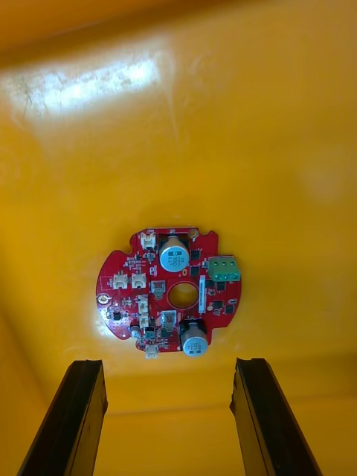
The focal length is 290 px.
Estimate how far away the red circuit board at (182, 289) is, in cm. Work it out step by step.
Real span ≈ 9.1 cm
Edge pixels: (96, 292), (240, 288)
Span in the image = sqrt((240 - 96)^2 + (292 - 288)^2) = 144 px
Depth = focal length * real span / span in the image = 290 * 9.1 / 144 = 18.3 cm
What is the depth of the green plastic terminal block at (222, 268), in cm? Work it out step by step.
Real span ≈ 1.7 cm
Edge pixels: (208, 268), (238, 268)
Span in the image = 238 - 208 = 30 px
Depth = focal length * real span / span in the image = 290 * 1.7 / 30 = 16.4 cm
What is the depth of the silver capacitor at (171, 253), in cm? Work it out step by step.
Real span ≈ 1.7 cm
Edge pixels: (163, 244), (184, 268)
Span in the image = sqrt((184 - 163)^2 + (268 - 244)^2) = 32 px
Depth = focal length * real span / span in the image = 290 * 1.7 / 32 = 15.4 cm
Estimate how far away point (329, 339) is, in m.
0.197
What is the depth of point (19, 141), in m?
0.164
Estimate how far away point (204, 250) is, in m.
0.176
